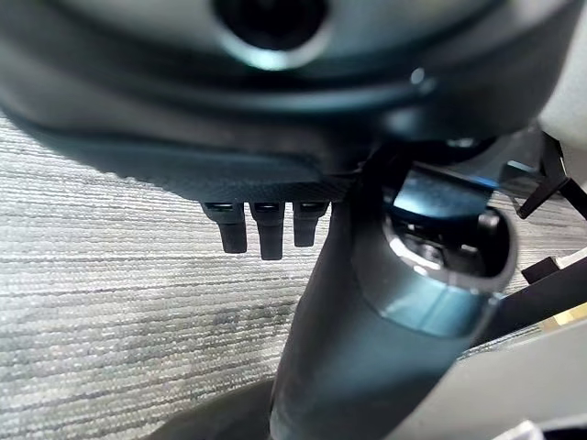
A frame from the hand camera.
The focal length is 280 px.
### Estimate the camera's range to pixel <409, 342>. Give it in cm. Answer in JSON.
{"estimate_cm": 6.1}

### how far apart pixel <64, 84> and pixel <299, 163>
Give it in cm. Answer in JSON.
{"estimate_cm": 4.3}

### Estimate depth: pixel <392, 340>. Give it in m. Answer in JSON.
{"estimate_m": 0.061}

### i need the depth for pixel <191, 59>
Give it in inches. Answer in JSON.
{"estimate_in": 1.8}

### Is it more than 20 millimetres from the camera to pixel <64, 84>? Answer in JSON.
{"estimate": true}

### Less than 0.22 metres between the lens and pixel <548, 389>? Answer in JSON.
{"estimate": true}

